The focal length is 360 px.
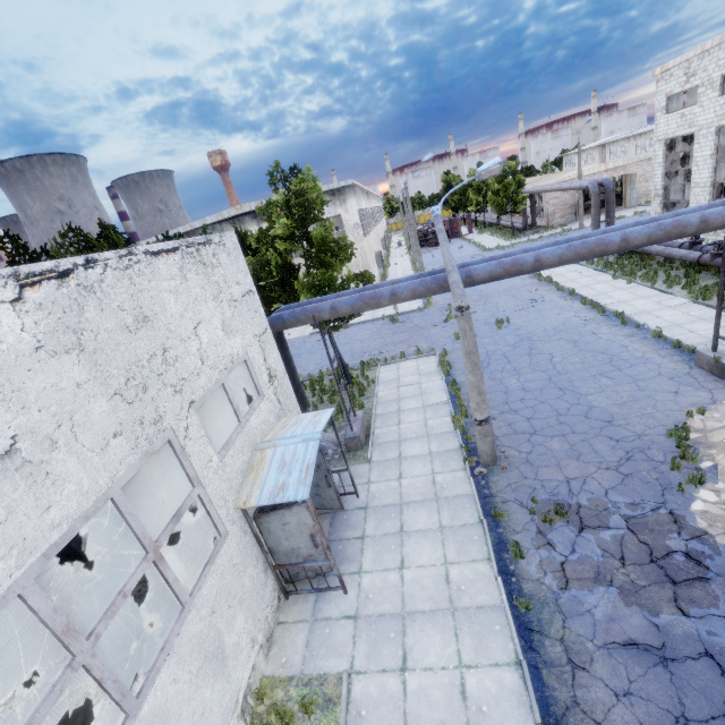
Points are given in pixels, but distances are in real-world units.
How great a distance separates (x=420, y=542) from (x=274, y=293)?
11468mm

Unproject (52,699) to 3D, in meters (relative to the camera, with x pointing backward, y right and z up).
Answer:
(-3.67, -3.14, -3.41)

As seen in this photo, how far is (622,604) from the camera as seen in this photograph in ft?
21.6

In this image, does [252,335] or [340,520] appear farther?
[340,520]

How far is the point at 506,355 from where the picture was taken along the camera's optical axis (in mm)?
16812

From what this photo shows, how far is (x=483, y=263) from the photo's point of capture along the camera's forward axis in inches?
438

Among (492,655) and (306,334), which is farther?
(306,334)

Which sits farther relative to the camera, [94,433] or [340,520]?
[340,520]

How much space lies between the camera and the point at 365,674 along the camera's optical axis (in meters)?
6.63

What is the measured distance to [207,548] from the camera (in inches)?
407

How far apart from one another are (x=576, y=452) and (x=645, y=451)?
162 centimetres

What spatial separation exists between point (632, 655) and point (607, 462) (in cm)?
476

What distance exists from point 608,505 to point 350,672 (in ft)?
21.9

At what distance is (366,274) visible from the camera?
16.3 metres

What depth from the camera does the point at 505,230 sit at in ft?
162

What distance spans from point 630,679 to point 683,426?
6.92 meters

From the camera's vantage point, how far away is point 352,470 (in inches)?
473

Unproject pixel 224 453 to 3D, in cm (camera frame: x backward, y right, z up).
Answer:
(-736, -280, -185)

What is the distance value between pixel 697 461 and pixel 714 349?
5.34m

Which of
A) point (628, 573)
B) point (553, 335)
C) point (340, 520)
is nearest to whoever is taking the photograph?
point (628, 573)

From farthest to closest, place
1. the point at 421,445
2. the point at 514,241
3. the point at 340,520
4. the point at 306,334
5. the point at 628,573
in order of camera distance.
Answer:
the point at 514,241
the point at 306,334
the point at 421,445
the point at 340,520
the point at 628,573

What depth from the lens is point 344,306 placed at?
11.0 metres

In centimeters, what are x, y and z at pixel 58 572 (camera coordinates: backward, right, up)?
(-1100, -923, -638)
